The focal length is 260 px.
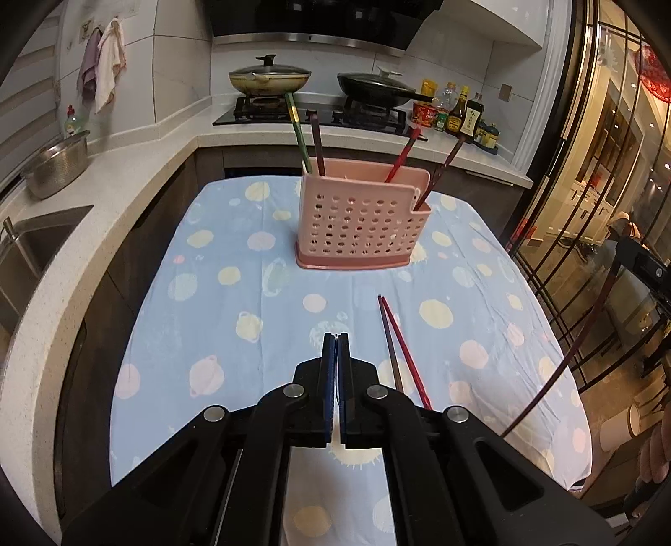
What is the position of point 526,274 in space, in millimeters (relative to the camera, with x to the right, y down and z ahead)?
(946, 11, 1031)

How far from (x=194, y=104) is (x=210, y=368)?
3.425 feet

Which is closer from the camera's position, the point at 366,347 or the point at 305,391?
the point at 305,391

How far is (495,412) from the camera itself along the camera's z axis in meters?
0.249

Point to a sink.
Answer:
(34, 248)

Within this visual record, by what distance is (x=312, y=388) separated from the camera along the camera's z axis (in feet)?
0.280

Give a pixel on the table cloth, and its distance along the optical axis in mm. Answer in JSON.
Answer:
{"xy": [252, 294], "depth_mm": 327}

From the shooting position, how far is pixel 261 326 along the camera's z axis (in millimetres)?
298

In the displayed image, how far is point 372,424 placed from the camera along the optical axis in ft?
0.226

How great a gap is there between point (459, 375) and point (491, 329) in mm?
111

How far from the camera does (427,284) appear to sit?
1.283 feet

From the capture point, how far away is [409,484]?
0.139 feet

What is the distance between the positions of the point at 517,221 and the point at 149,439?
1.462 m

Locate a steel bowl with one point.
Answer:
(57, 168)

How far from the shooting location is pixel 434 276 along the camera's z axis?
0.408m

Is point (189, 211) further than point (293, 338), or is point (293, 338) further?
point (189, 211)

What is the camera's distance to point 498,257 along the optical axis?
48.5cm

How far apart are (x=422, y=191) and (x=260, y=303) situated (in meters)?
0.287

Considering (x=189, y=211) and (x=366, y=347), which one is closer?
(x=366, y=347)

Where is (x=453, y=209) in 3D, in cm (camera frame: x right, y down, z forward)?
(29.2, -15.7, 58.2)

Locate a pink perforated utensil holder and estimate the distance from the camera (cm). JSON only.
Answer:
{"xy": [360, 223], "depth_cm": 33.0}
